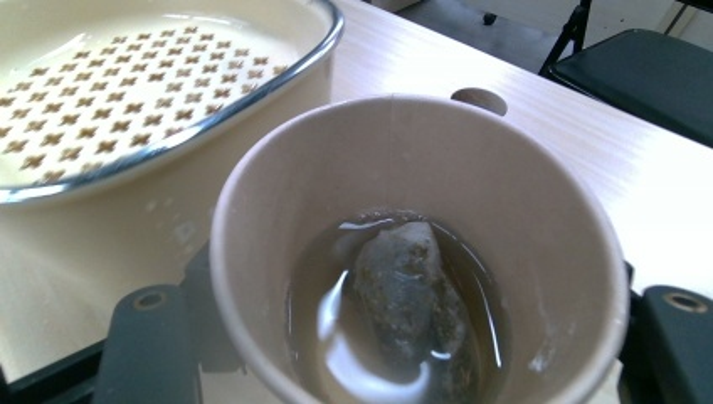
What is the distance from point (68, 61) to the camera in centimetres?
16.5

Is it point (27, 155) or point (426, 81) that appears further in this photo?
point (426, 81)

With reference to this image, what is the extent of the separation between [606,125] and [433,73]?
15.8cm

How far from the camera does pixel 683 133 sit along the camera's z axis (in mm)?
687

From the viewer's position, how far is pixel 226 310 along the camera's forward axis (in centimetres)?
6.1

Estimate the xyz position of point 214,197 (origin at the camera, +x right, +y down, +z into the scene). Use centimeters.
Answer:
(-4.3, -0.1, 11.1)

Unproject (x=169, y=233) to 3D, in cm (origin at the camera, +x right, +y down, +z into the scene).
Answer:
(-5.6, 1.0, 10.9)

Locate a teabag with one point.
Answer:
(412,292)

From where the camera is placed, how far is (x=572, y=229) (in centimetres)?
7.9

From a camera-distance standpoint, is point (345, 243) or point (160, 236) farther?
point (345, 243)

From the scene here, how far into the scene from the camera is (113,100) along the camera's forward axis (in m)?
0.145

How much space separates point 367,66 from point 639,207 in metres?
0.257

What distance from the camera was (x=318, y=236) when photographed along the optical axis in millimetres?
129

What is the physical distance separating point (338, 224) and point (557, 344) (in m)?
0.079

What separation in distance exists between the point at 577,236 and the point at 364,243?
0.247ft

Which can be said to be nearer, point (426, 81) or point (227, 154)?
point (227, 154)

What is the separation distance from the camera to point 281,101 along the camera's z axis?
0.327 feet

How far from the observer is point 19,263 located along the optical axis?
0.212m
